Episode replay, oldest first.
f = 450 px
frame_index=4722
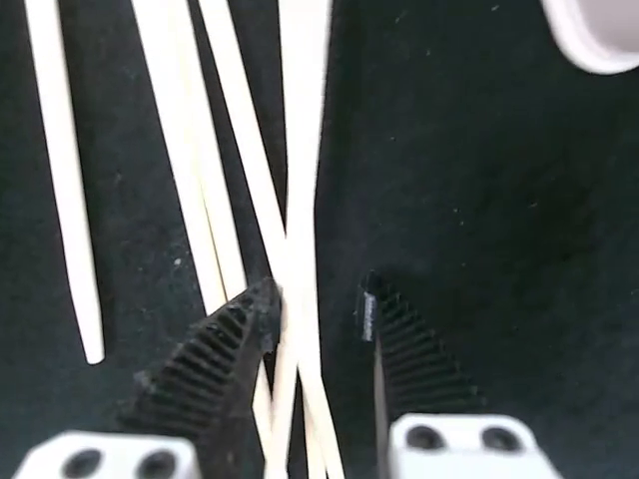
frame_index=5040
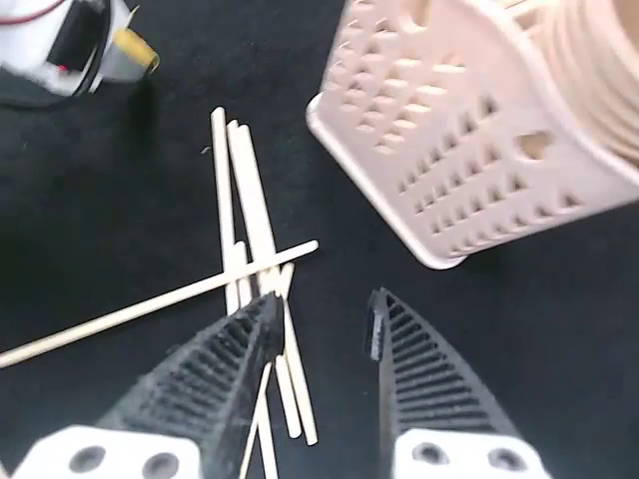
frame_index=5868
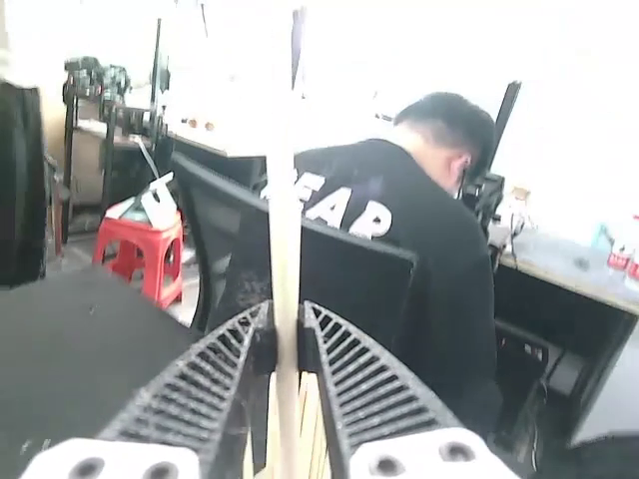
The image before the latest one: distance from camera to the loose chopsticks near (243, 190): 28 cm
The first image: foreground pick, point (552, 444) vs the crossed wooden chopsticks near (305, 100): the crossed wooden chopsticks near (305, 100)
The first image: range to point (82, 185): 11 cm
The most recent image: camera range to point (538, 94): 188 cm
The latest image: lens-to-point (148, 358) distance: 60 cm
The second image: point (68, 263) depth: 25 cm
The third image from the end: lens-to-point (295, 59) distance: 11 cm
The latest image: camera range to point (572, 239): 189 cm
